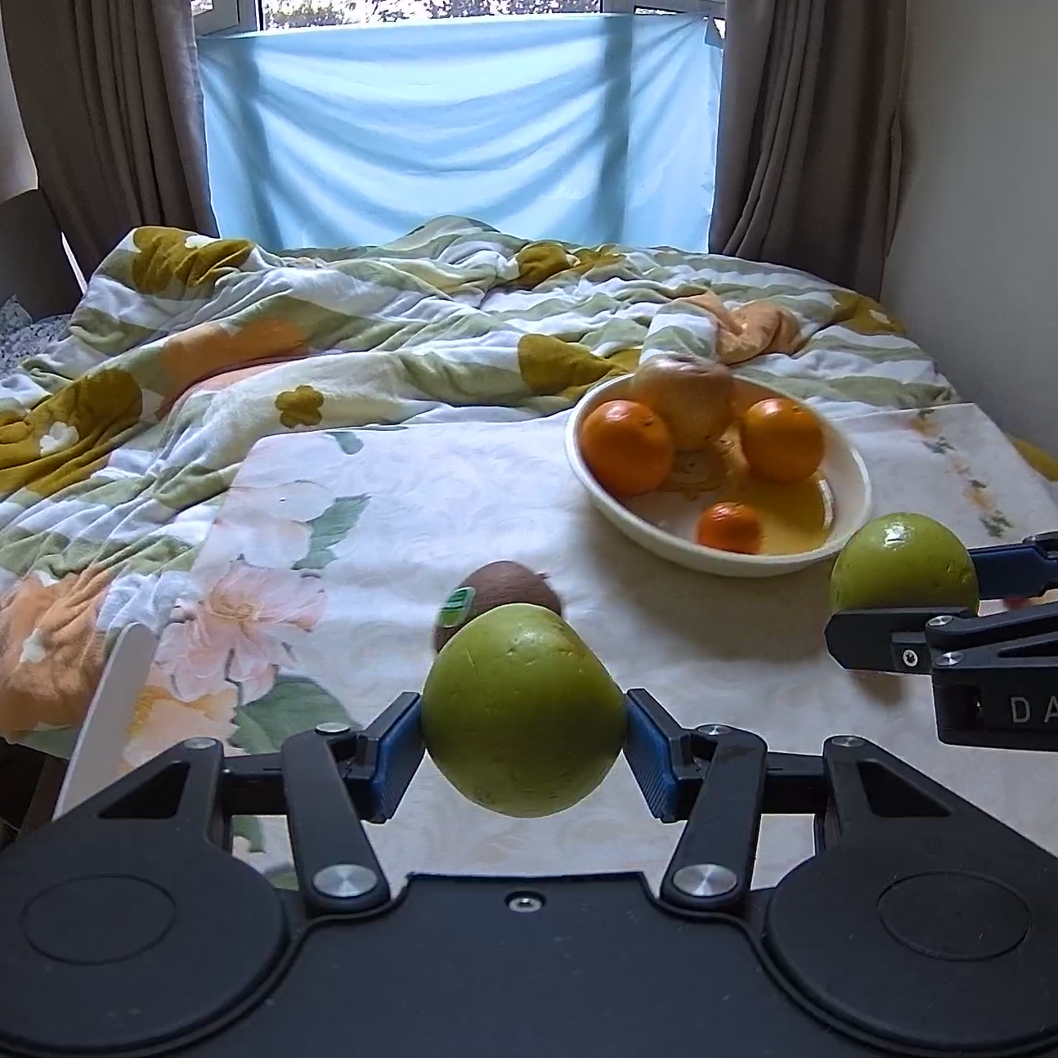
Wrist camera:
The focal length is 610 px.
### To bring the green apple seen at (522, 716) over to the white bowl seen at (672, 543), does the robot need to move it down or up in the image?
up

### Is the width of the green apple larger than 2 cm? Reply YES or NO.
YES

### Which is it for the white bowl seen at (672, 543) to reach the green apple: farther from the camera, or closer to it?
closer

